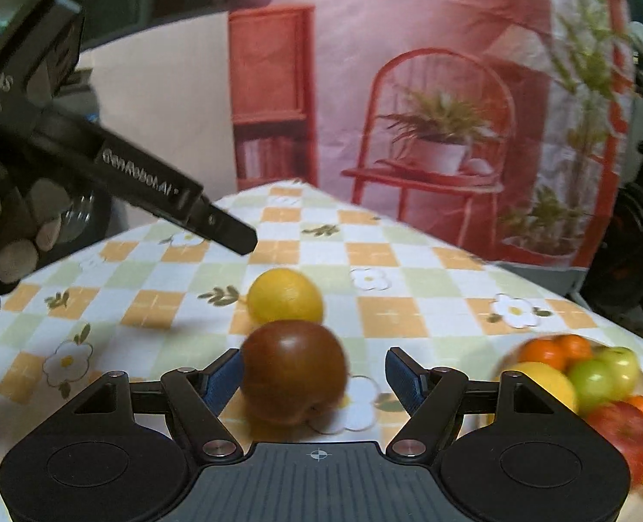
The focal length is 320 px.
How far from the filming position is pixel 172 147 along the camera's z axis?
1.064 metres

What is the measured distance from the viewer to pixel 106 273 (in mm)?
326

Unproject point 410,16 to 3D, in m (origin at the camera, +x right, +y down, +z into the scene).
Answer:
(0.215, -0.592, 0.589)

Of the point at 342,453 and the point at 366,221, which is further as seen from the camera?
the point at 366,221

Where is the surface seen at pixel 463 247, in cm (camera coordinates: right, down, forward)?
(42.7, -4.4, 90.8)

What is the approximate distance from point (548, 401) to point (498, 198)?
2.996ft

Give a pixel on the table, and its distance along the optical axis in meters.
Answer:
(416, 279), 0.329 meters

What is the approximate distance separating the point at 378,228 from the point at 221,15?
970 mm

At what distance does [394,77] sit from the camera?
678mm

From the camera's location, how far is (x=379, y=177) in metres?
0.818

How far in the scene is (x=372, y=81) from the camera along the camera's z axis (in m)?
0.686

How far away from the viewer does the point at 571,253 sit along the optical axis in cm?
88.9

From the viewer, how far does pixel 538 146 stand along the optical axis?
0.731 metres

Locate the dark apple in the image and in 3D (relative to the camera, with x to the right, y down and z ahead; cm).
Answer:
[294,371], at (-1.4, 5.6, 15.9)

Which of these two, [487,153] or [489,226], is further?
[489,226]

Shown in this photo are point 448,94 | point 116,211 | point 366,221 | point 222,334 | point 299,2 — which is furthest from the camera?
point 116,211

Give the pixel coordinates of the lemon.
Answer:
[284,295]

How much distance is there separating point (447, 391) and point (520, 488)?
41mm

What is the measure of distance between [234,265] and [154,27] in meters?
1.136

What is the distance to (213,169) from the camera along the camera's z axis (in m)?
1.112
